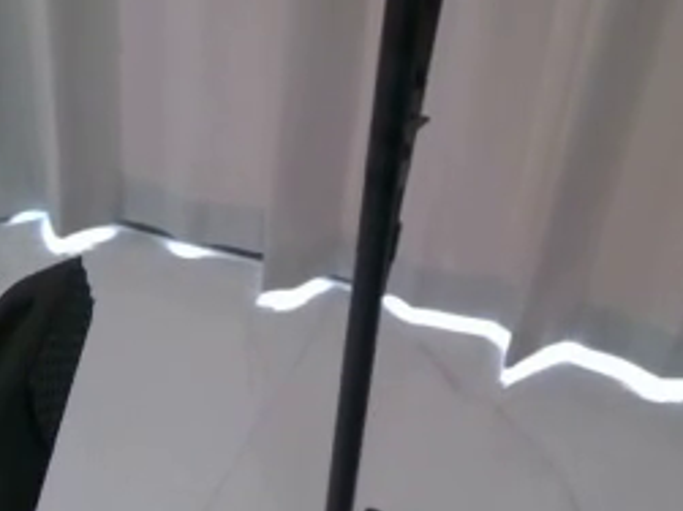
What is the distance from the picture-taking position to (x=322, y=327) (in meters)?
1.362

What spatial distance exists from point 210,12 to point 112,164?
32.3 centimetres

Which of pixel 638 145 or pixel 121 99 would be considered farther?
pixel 121 99

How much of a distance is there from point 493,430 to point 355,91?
1.707 feet

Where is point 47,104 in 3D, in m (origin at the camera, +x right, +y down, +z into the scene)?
(-0.442, -0.228, 1.377)

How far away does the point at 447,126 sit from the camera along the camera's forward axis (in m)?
1.263

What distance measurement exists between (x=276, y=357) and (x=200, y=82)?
1.392 feet

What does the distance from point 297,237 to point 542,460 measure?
50.3 cm

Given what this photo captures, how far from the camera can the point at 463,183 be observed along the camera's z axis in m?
1.293

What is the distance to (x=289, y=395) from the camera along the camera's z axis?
123.5cm

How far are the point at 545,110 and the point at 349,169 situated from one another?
30.6 cm

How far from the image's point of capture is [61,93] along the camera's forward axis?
1367 mm

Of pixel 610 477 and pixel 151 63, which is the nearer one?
pixel 610 477

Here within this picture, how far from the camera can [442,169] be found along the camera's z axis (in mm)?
1293

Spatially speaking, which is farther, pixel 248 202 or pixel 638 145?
pixel 248 202

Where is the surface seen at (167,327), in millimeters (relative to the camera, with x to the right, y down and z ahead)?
(-254, 108, 1327)

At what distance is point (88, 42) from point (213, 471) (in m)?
0.679

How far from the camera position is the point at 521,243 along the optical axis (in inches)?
50.77

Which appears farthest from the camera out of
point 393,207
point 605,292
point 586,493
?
point 605,292

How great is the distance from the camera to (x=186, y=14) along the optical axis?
1.302m

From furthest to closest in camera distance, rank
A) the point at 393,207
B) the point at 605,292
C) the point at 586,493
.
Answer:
the point at 605,292, the point at 586,493, the point at 393,207

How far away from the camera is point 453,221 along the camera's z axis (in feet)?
4.349

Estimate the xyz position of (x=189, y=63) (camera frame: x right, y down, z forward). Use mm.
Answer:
(-220, -282, 1337)
